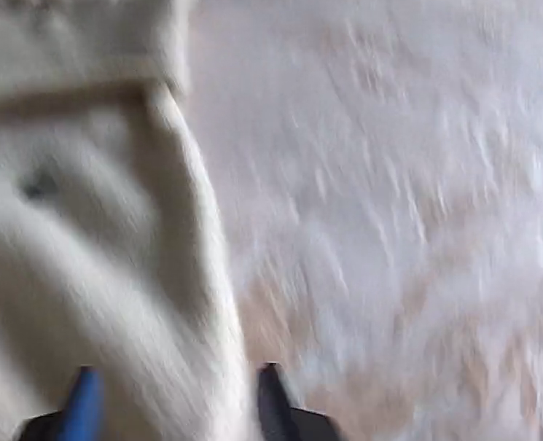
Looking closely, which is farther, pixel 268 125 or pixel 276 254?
pixel 268 125

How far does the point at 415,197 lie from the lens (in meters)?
0.31

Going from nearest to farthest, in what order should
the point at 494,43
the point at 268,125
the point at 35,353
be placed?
the point at 35,353
the point at 268,125
the point at 494,43

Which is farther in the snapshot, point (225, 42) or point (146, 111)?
point (225, 42)

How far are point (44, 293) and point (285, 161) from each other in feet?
0.58

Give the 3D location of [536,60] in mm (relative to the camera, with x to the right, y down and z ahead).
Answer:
(412, -245, 568)

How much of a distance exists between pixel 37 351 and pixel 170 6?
1.294ft

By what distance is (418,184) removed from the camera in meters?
0.32

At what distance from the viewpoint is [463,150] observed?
361 mm

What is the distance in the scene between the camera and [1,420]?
6.28 inches

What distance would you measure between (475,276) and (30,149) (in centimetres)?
30.6

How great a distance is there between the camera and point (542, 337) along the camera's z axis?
0.863ft

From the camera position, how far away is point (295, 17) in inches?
18.35

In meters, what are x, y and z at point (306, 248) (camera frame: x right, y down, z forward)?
(0.020, 0.016, 0.258)

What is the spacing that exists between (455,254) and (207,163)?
17.3 cm

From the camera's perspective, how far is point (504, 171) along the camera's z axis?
358 mm

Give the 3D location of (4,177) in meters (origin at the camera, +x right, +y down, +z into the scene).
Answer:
(-0.168, -0.031, 0.251)

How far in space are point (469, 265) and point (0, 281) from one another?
0.28 meters

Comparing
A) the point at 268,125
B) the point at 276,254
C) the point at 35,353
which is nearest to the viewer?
the point at 35,353

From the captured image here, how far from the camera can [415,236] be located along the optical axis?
28.2cm

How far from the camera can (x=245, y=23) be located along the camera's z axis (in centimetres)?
43.9

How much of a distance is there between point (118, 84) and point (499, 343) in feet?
1.05

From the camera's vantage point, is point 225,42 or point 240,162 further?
point 225,42
